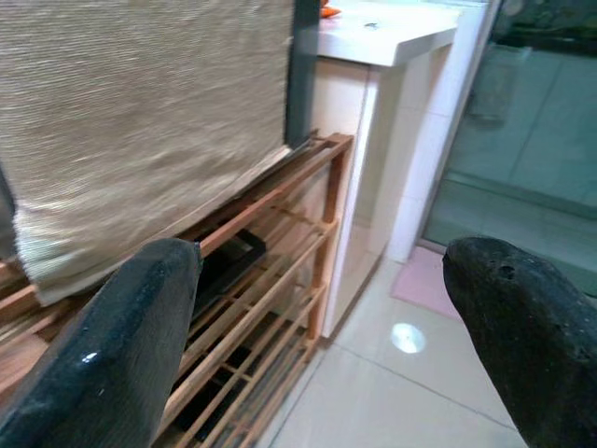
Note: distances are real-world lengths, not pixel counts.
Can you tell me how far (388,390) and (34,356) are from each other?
83.0 cm

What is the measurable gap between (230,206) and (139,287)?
377mm

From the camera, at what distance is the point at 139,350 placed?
6.4cm

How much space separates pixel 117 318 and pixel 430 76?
1016mm

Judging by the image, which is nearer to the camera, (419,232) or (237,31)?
(237,31)

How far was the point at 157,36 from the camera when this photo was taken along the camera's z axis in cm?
27.4

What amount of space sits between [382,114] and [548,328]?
679 millimetres

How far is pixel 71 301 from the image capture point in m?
0.30

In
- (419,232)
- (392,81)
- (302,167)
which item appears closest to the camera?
(302,167)

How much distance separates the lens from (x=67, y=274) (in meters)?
0.28

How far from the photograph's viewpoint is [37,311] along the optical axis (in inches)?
11.56

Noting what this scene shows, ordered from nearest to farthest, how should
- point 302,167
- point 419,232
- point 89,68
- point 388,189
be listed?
point 89,68 → point 302,167 → point 388,189 → point 419,232

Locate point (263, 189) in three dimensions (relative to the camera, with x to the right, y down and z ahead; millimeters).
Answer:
(-42, -37, 487)

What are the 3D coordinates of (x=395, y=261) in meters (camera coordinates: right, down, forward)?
(0.333, 0.148, 1.269)

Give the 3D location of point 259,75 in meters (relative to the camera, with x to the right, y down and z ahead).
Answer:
(-0.038, -0.150, 0.396)

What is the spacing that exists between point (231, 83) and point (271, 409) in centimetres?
74.1

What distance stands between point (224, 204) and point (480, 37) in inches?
35.70

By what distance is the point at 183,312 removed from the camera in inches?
3.49

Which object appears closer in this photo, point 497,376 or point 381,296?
point 497,376

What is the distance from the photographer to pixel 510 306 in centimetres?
7.3

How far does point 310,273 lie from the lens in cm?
85.4

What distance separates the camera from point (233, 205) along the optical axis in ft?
1.46

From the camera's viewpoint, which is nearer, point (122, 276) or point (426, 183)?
point (122, 276)
